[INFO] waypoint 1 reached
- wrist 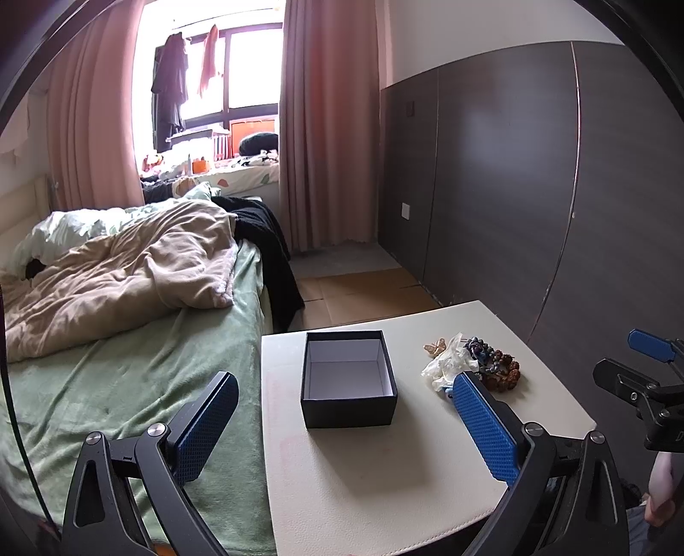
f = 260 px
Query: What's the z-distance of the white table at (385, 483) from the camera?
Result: The white table at (385, 483) sits about 0.220 m away.
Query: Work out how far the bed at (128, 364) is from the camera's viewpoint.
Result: That's 0.336 m.
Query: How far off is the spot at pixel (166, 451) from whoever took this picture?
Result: Estimated at 0.057 m.
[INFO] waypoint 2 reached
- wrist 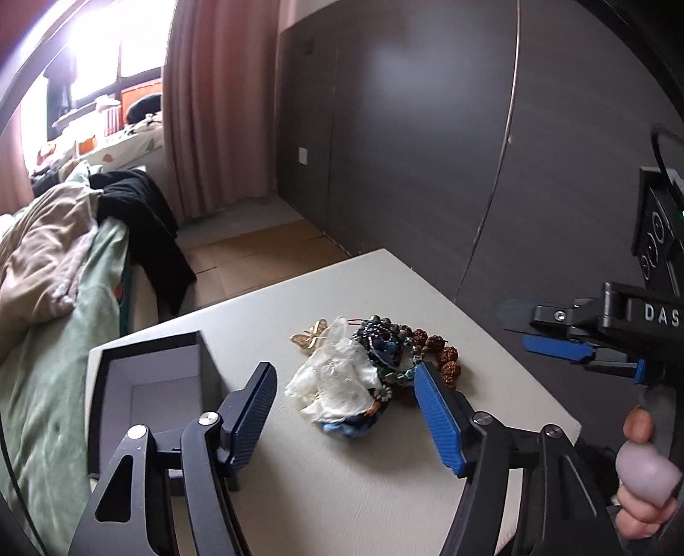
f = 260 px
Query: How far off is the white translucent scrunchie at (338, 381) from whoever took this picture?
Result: Approximately 0.184 m.
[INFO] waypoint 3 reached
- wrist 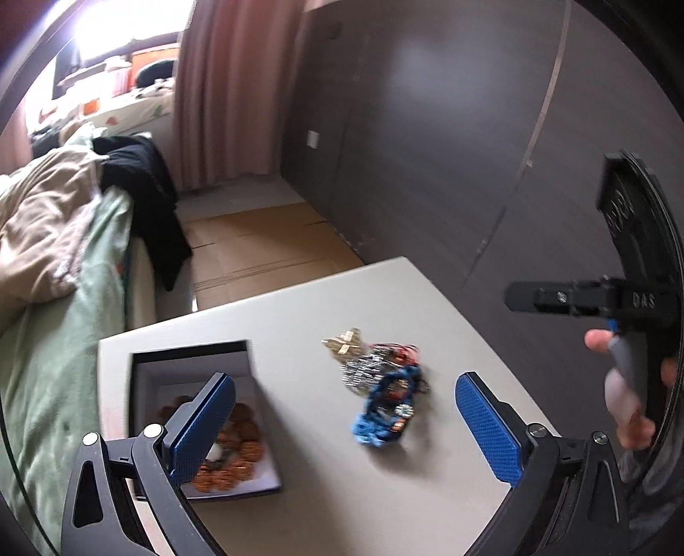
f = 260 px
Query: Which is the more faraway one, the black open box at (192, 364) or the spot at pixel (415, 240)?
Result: the spot at pixel (415, 240)
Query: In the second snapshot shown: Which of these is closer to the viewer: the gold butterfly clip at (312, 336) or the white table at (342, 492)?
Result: That's the white table.
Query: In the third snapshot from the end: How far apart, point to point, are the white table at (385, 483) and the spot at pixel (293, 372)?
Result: It's about 0.198 m.
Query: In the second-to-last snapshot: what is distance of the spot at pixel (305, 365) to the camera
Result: Somewhere near 0.220 m.
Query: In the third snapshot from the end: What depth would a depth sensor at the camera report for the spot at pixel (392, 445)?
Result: Its depth is about 0.260 m.
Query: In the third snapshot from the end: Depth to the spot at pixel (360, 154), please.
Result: Approximately 1.494 m.
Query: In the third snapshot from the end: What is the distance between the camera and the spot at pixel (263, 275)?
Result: Looks like 0.924 m.
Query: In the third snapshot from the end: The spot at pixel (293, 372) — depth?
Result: 0.358 m, roughly.
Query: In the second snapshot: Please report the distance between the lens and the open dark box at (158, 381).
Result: Approximately 0.192 m.
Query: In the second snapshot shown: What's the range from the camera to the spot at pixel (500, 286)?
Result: Maybe 0.565 m.
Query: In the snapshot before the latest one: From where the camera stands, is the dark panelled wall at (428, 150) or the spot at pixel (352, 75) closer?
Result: The dark panelled wall at (428, 150) is nearer the lens.
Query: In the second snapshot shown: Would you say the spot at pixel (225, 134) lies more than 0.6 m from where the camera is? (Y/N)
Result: Y
